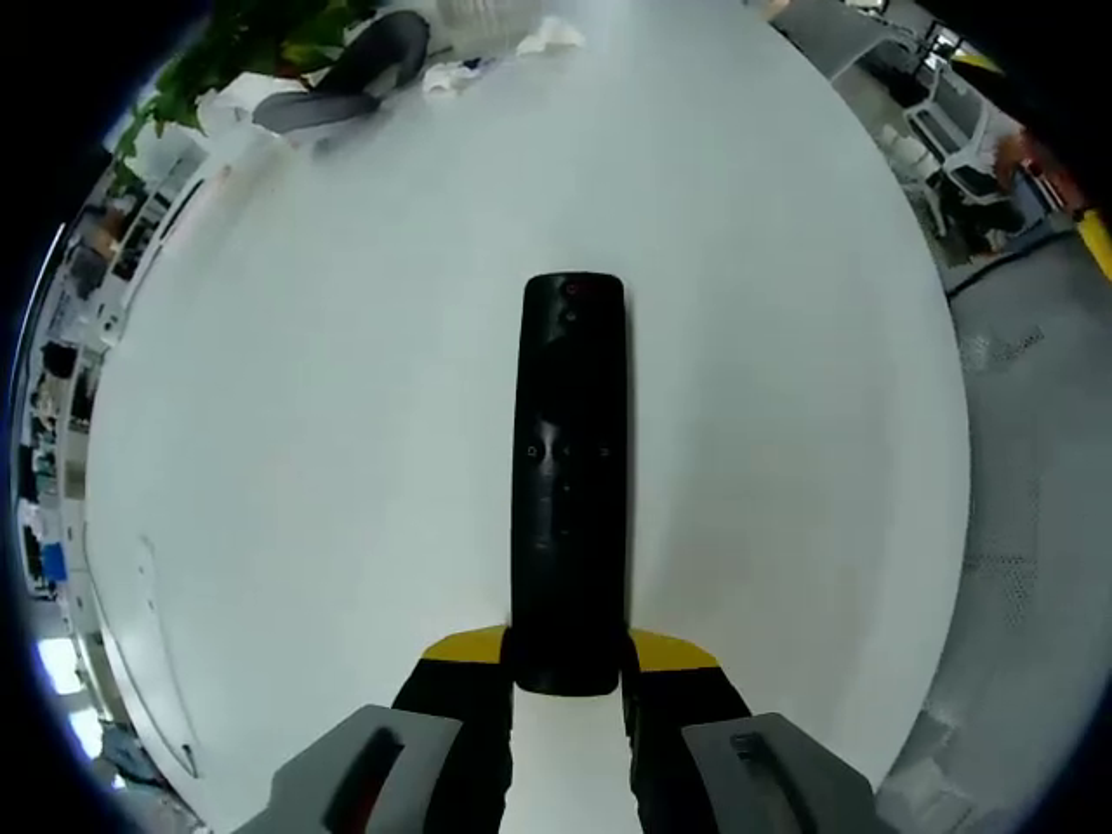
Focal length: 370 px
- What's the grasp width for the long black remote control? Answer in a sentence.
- That'd be about 36 mm.
